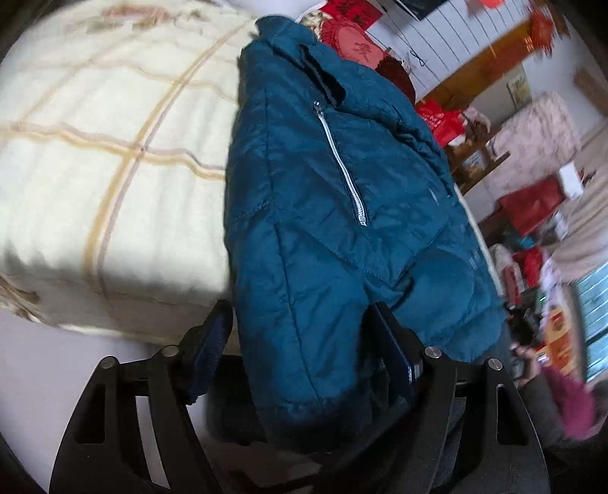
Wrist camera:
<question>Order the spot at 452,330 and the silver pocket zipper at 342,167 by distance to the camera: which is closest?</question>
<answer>The spot at 452,330 is closer to the camera.</answer>
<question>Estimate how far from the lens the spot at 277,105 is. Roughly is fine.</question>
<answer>I'd say 15cm.</answer>
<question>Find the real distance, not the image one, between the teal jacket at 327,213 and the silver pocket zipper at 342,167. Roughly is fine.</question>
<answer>Around 6cm, point to point.</answer>
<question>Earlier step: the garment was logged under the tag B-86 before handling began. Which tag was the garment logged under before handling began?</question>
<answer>The garment was logged under the tag B-86.</answer>
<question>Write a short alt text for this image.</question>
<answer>A robot gripper's black jaws are at the lower end of a puffy blue garment lying on cream checked fabric.</answer>
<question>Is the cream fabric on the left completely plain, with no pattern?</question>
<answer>No, it has stripes.</answer>
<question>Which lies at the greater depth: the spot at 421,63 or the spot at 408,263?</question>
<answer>The farther one is the spot at 421,63.</answer>
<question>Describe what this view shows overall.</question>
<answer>A blue quilted garment lies along the edge of a surface covered in cream fabric with a striped check pattern, with black gripper jaws at the bottom of the view. The background is a cluttered room with several red items, and part of a person is visible at the right edge.</answer>
